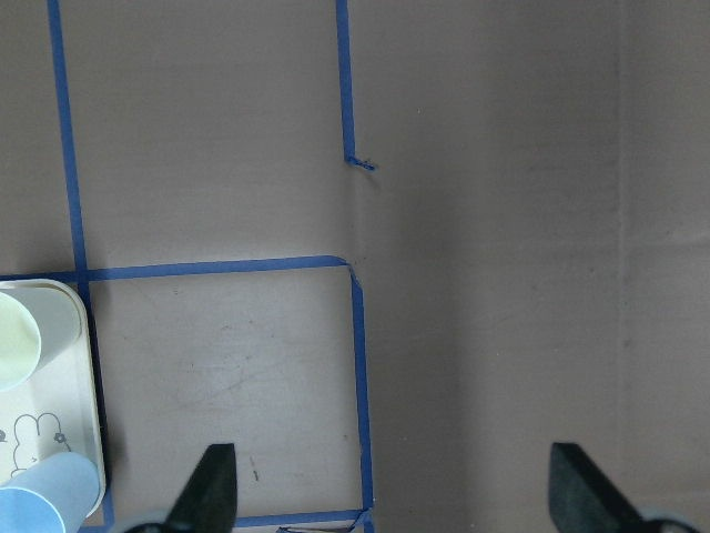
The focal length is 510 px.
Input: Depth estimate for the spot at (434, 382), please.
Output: 46.9 cm
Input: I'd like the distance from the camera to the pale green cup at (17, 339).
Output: 45.5 cm
